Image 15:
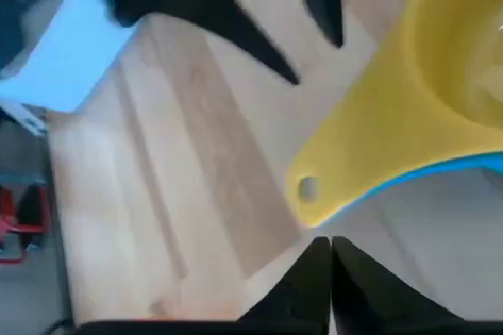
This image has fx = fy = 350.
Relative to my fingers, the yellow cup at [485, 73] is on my right.
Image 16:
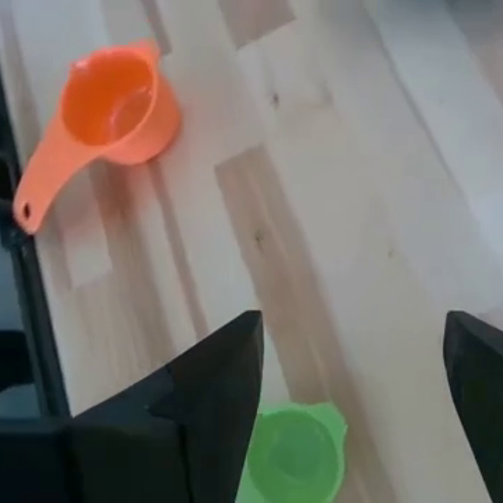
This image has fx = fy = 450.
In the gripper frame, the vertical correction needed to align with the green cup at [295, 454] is 119 mm down.
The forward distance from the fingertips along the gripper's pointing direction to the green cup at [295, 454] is 82 mm.
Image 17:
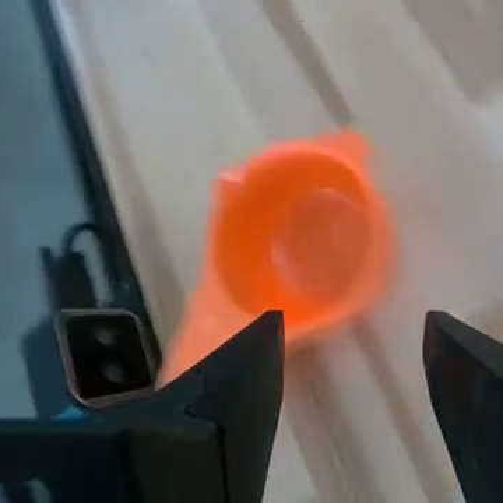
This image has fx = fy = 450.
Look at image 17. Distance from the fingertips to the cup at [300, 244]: 91 mm.
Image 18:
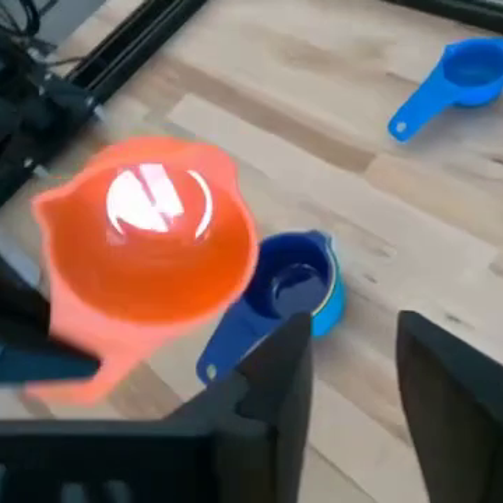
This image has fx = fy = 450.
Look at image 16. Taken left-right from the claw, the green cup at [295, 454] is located 20 mm to the left.
